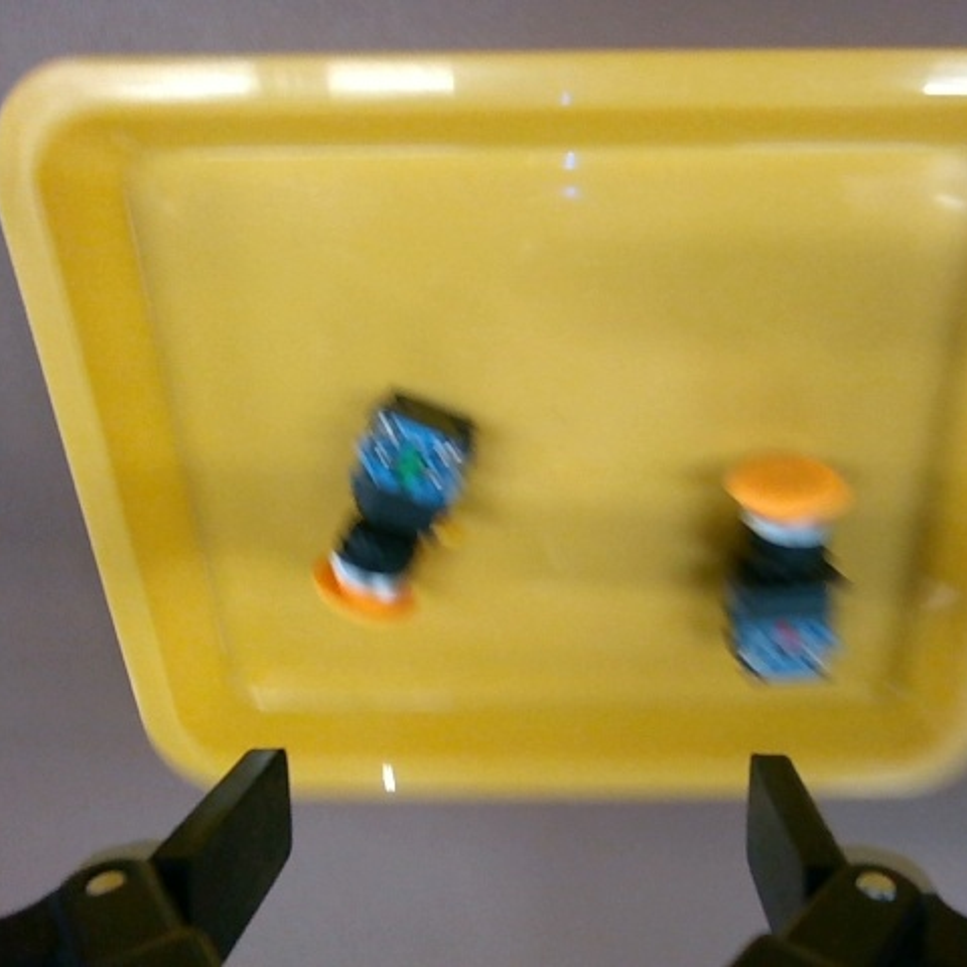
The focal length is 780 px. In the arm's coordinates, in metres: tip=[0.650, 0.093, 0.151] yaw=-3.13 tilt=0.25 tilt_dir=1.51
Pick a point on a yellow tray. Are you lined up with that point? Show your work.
Yellow tray: pixel (595, 303)
Spot straight below the gripper: (553, 501)
Offset right in the image ≈ 0.017 m
Offset up in the image ≈ 0.076 m
Image right, in the arm's axes = (cos(yaw), sin(yaw)) = (cos(-3.13), sin(-3.13)) = (-1.000, -0.012)
Image up, in the arm's axes = (-sin(yaw), cos(yaw)) = (0.012, -1.000)
Move = offset right × image right + offset up × image up = 0.017 × (-1.000, -0.012) + 0.076 × (0.012, -1.000) = (-0.016, -0.076) m
Target = tip + move = (0.650, 0.093) + (-0.016, -0.076) = (0.634, 0.017) m
Distance to move = √((-0.016)² + (-0.076)²) = 0.078 m
Lined up (within 0.02 m)? 0.078 ≥ 0.02, so no
